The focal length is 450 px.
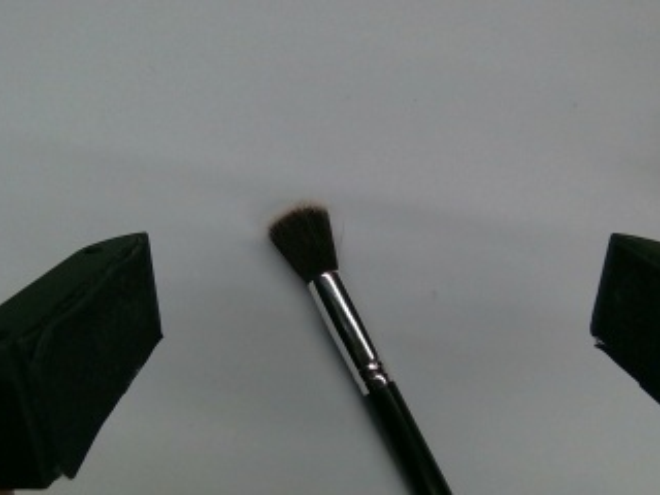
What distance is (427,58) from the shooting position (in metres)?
0.23

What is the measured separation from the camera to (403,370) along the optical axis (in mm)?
165

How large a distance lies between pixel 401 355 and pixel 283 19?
0.569ft

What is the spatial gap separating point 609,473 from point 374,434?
0.09 m

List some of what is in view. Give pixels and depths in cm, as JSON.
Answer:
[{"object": "makeup brush", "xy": [345, 331], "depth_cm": 16.4}]

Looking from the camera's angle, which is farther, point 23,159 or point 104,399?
point 23,159

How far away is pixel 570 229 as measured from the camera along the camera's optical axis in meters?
0.20

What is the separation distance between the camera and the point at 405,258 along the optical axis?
182 mm

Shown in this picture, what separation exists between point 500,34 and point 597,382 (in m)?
0.19

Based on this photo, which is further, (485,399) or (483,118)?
(483,118)

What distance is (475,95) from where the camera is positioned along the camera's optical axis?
0.733ft

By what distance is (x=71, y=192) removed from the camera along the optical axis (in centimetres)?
17.4

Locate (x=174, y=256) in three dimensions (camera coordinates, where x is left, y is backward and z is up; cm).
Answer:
(5.8, -17.0, -0.3)

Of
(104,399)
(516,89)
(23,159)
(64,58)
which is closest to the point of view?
(104,399)

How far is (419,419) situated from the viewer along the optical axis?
0.520ft

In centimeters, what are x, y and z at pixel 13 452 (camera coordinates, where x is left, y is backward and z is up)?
(4.2, -5.9, -2.7)

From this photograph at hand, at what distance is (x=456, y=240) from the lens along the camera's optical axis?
7.45 inches

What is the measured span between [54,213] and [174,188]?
1.73 inches
